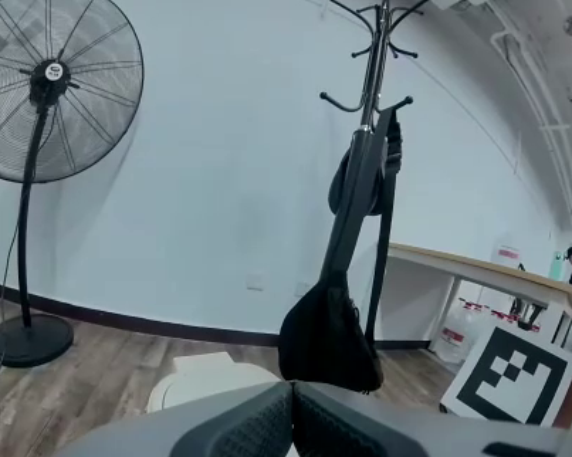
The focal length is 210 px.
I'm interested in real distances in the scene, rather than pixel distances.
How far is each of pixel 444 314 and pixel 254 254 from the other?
169.0cm

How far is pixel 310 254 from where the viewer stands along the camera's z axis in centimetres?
125.8

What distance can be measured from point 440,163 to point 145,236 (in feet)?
7.022

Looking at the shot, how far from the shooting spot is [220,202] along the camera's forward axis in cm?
113.0

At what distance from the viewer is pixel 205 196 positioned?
1.110 m

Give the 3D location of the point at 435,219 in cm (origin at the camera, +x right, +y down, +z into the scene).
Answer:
(121.0, -12.4, 158.2)

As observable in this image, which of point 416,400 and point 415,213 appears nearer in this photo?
point 416,400

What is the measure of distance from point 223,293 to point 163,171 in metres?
0.720

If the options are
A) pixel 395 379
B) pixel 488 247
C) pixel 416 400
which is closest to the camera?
pixel 416 400

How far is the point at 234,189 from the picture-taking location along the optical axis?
45.19 inches

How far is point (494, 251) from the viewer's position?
1.940 m

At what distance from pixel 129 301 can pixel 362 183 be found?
1.266 m

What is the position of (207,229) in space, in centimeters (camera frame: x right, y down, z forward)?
(-40.8, -0.5, 111.5)

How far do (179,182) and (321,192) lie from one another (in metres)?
0.768

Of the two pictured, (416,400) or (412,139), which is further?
(412,139)

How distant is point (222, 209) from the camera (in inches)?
44.54

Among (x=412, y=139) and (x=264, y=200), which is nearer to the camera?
(x=264, y=200)

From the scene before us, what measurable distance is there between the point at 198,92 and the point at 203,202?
598 mm

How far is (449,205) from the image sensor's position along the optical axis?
1627mm

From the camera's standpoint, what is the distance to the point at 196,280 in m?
1.101

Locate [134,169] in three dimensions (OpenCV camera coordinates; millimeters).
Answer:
(-773, -334, 1016)

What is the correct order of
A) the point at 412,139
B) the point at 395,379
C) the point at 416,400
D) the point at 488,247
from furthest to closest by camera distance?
the point at 488,247, the point at 412,139, the point at 395,379, the point at 416,400

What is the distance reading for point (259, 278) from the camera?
118.3cm
